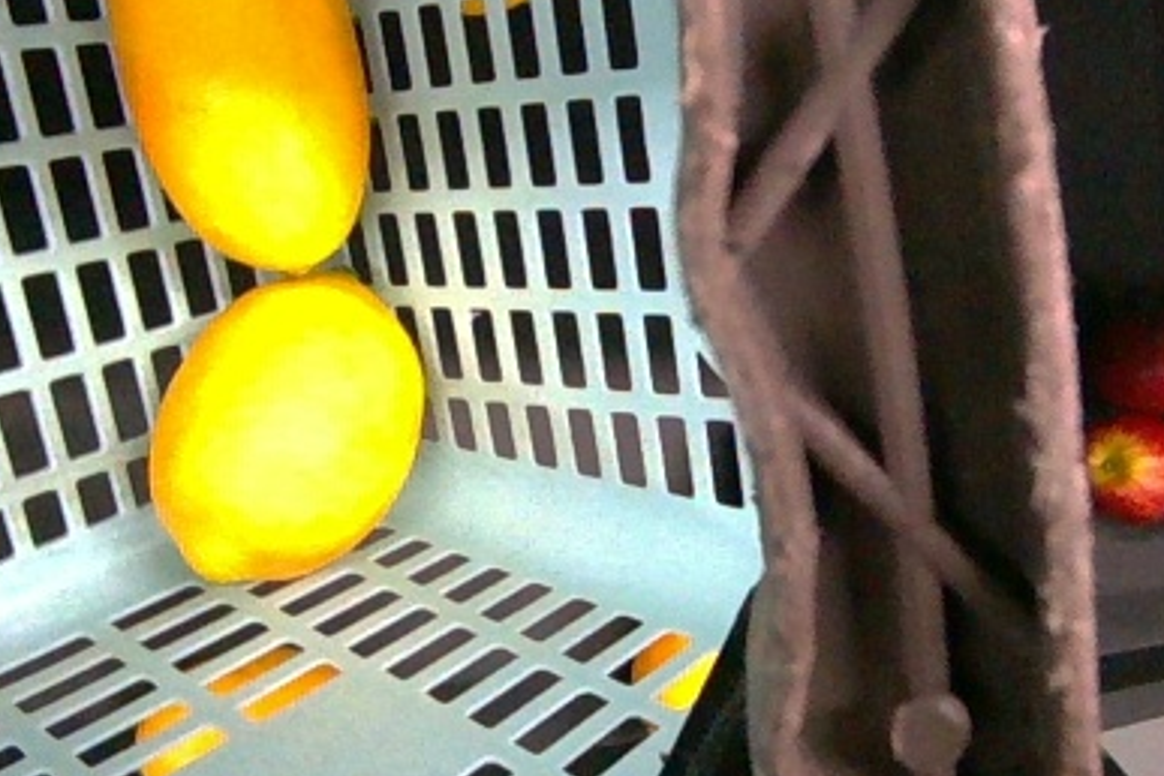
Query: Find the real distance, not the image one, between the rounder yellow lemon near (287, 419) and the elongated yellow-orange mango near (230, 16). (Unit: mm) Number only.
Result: 91
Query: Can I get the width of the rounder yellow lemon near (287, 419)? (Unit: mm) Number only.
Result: 73
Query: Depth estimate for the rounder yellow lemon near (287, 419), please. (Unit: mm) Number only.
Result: 280
